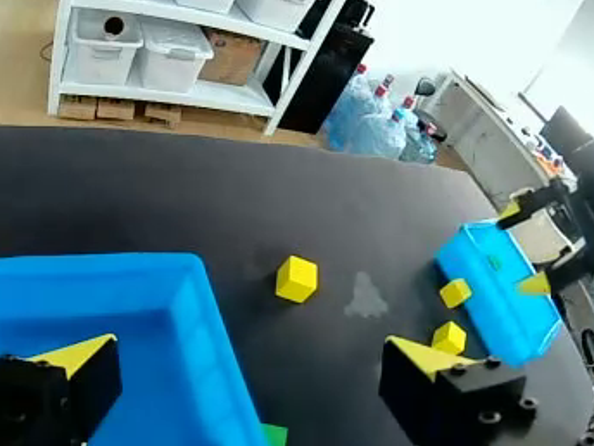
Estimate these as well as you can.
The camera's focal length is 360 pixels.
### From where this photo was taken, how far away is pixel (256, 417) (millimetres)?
That's 197 millimeters.

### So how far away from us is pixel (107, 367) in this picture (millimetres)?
Roughly 94 millimeters from the viewpoint.

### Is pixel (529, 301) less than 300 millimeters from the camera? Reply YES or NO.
NO

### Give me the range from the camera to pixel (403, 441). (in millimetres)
Estimated at 307 millimeters.

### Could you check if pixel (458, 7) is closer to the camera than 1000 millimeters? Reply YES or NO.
NO

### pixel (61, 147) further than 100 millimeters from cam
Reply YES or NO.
YES

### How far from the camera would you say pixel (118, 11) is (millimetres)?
Pixel (118, 11) sits about 1100 millimeters away.

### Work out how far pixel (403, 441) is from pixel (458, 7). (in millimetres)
About 2970 millimeters.

